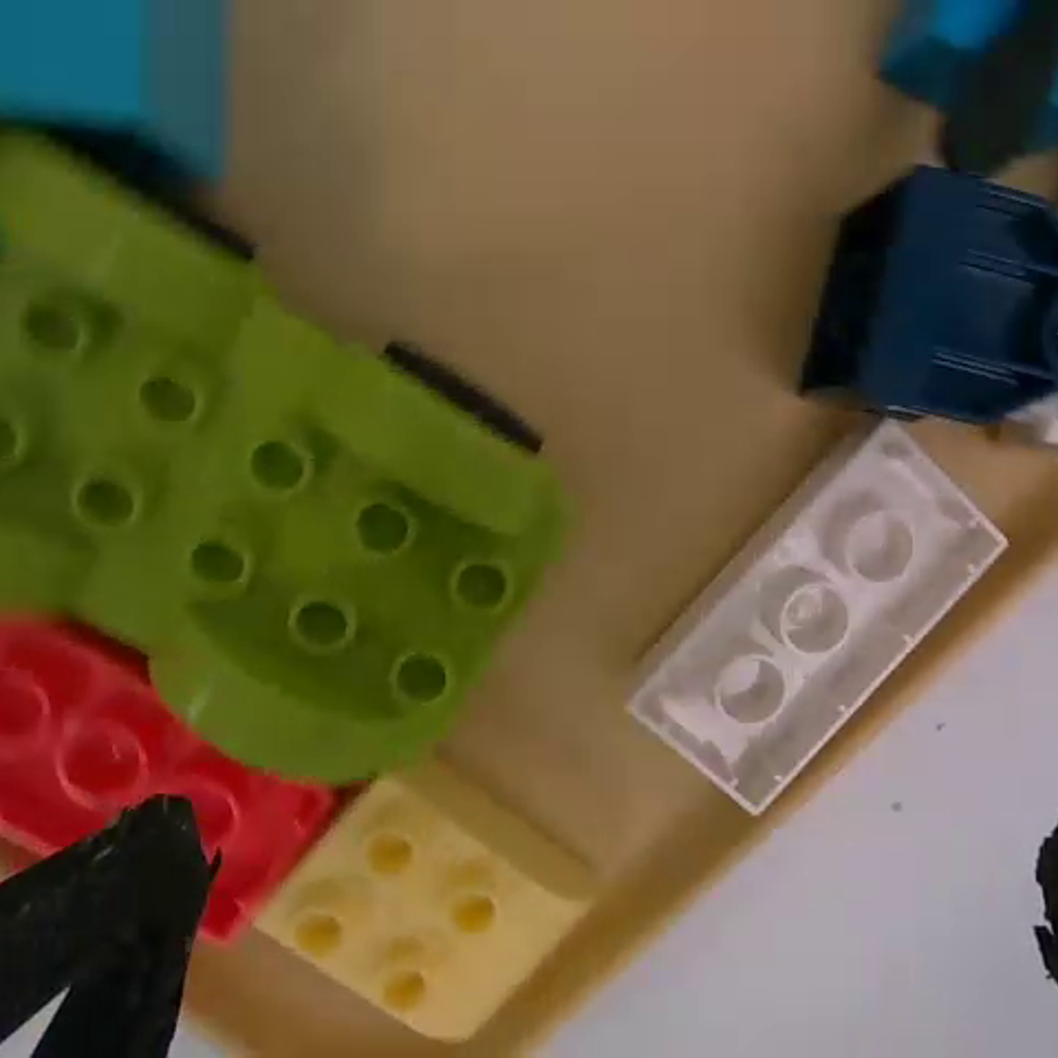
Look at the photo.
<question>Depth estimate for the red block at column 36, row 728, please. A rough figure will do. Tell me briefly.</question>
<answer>Approximately 0.13 metres.</answer>
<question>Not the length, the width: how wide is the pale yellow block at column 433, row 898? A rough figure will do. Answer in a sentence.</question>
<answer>I'd say 0.04 metres.</answer>
